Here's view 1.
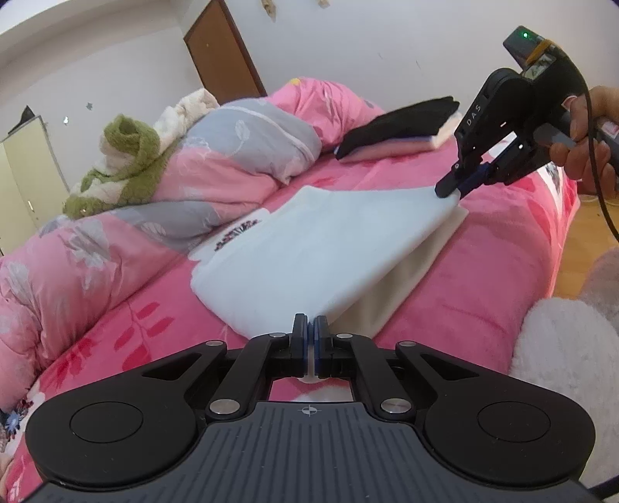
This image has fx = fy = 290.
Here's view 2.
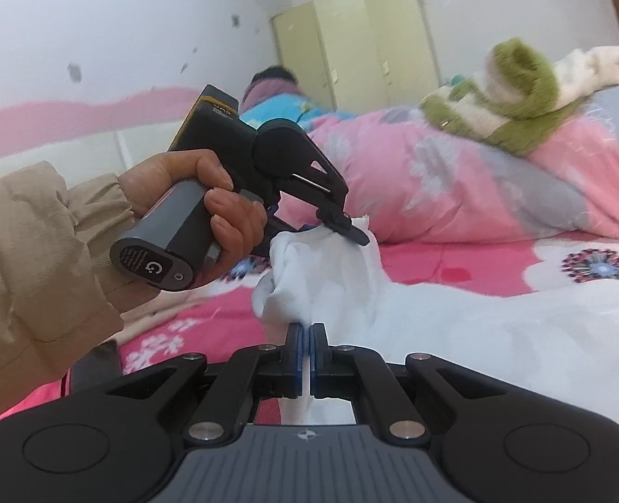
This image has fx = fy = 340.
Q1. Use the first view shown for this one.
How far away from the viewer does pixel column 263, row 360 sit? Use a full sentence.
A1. The estimated depth of pixel column 263, row 360 from the camera is 89 mm.

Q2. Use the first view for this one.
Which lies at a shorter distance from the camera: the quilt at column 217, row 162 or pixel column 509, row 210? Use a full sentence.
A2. Of the quilt at column 217, row 162 and pixel column 509, row 210, the one in front from the camera's view is pixel column 509, row 210.

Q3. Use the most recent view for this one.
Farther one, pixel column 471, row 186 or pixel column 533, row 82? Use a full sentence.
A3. Between pixel column 471, row 186 and pixel column 533, row 82, the more distant from the lens is pixel column 471, row 186.

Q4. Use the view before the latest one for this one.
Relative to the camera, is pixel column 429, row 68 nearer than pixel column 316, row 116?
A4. No

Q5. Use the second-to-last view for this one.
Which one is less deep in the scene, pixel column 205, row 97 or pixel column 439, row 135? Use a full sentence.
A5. Between pixel column 205, row 97 and pixel column 439, row 135, the lens is nearest to pixel column 439, row 135.

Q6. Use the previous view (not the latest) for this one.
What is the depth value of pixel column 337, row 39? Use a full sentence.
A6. The z-distance from the camera to pixel column 337, row 39 is 1380 mm.

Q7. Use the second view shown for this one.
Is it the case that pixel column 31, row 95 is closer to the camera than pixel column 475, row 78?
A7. No

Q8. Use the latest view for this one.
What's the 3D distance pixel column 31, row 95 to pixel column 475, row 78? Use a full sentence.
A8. The estimated distance from pixel column 475, row 78 to pixel column 31, row 95 is 1309 mm.

